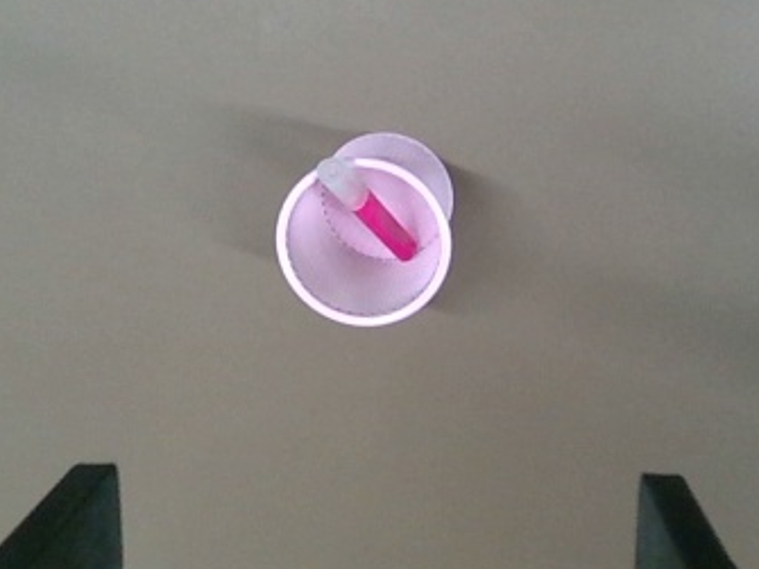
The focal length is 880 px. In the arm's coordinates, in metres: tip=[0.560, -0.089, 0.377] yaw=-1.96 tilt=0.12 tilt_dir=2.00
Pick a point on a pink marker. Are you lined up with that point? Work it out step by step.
Pink marker: pixel (340, 177)
Where the gripper would land: (469, 187)
Error right in the image ≈ -0.057 m
Error up in the image ≈ 0.024 m
Image right, in the arm's axes = (cos(yaw), sin(yaw)) = (cos(-1.96), sin(-1.96)) = (-0.379, -0.925)
Image up, in the arm's axes = (-sin(yaw), cos(yaw)) = (0.925, -0.379)
Move = error right * image right + error up * image up = -0.057 * (-0.379, -0.925) + 0.024 * (0.925, -0.379) = (0.044, 0.044) m
New position = tip + move = (0.560, -0.089) + (0.044, 0.044) = (0.604, -0.045) m
Distance to move = sqrt(0.044^2 + 0.044^2) = 0.062 m
Lined up (within 0.02 m)? 0.062 >= 0.02, so no
